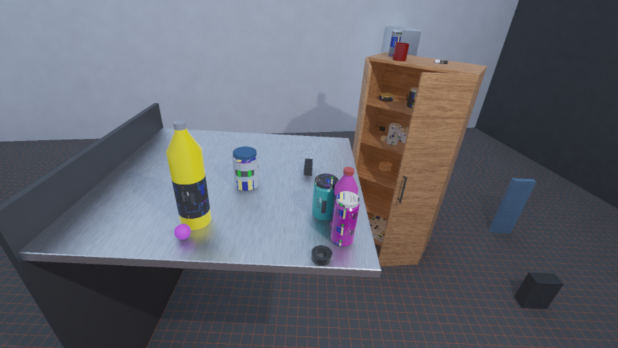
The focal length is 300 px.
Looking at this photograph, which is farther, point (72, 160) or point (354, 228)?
point (72, 160)

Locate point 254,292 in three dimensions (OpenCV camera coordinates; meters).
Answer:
(-0.318, 0.686, 1.761)

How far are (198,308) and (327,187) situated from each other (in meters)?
1.227

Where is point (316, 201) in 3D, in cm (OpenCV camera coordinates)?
(2.2, 8.4, 91.8)

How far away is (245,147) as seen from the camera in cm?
105.5

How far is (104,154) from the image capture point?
1.082 m

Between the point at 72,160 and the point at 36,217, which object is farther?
the point at 72,160

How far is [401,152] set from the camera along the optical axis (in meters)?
1.776

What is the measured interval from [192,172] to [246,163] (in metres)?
0.238

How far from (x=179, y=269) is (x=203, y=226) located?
111.7 centimetres

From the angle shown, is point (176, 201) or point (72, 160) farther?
point (72, 160)

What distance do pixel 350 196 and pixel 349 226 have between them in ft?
0.267

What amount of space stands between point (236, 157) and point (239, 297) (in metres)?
1.055

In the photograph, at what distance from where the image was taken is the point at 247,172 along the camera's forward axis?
1024mm

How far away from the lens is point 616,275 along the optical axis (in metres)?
2.021

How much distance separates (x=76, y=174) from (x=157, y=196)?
24.5 cm

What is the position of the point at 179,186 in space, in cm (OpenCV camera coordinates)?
(-34.2, 3.2, 80.3)

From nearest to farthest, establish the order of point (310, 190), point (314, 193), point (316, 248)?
point (316, 248), point (314, 193), point (310, 190)

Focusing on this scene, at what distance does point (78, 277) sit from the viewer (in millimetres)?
989

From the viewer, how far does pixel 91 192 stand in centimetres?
101.1

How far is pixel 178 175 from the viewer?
0.786 m

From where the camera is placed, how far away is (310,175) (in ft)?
3.855

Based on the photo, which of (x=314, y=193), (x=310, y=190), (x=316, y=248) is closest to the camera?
(x=316, y=248)
